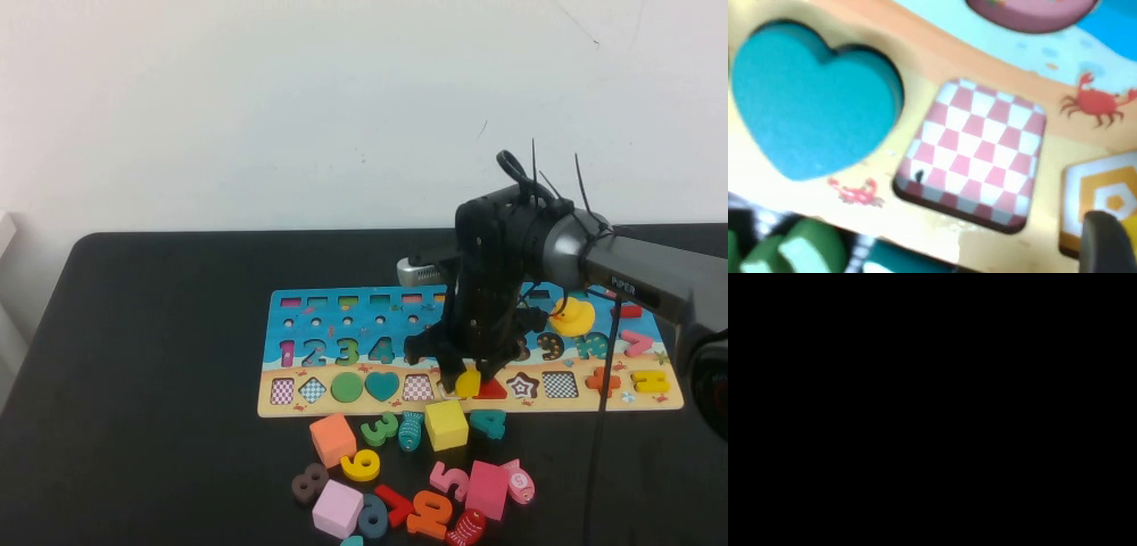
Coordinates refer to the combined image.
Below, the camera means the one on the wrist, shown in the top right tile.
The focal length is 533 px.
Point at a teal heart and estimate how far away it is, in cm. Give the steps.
Position in the image: (810, 99)
Opposite edges: (766, 26), (864, 157)
Span in pixels = sqrt((864 - 766)^2 + (157 - 26)^2) = 164 px
True span ≈ 3.0 cm
Depth = focal length * true span / span in pixels = 533 * 3.0 / 164 = 9.8 cm
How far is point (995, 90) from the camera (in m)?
0.106
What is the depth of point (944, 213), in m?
0.119
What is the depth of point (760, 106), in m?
0.102
